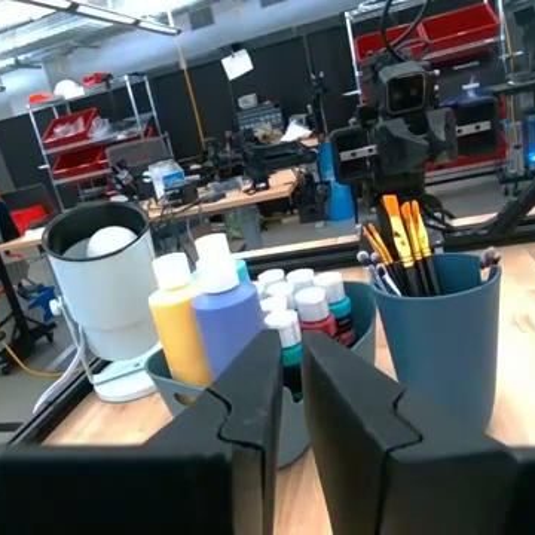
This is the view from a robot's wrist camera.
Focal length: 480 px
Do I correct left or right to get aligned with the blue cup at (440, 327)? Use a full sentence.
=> Horizontally, the blue cup at (440, 327) is offset from the gripper to the right.
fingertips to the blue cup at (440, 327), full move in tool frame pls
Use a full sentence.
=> Move 11.6 cm to the right, 8.7 cm down and 18.8 cm forward.
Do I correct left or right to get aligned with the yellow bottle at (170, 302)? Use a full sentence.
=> Horizontally, the yellow bottle at (170, 302) is offset from the gripper to the left.
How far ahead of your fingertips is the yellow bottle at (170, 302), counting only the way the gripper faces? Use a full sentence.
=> The axial distance from the jaws to the yellow bottle at (170, 302) is 24.4 cm.
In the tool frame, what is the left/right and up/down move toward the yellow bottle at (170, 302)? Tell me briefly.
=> It's 7.1 cm to the left and 9.4 cm down.
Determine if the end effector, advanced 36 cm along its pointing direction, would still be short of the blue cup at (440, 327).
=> no
